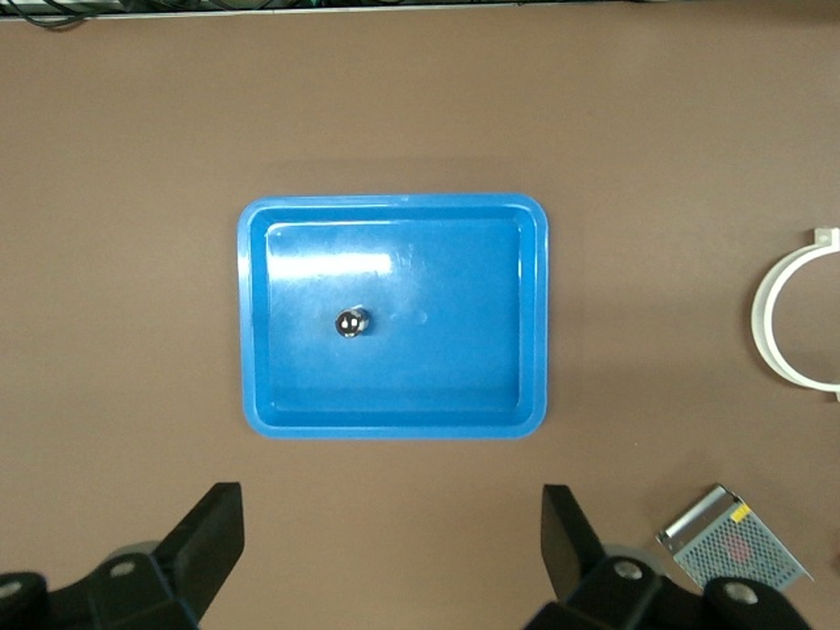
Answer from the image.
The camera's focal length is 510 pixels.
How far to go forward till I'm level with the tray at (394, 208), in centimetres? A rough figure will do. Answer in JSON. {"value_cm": 40}
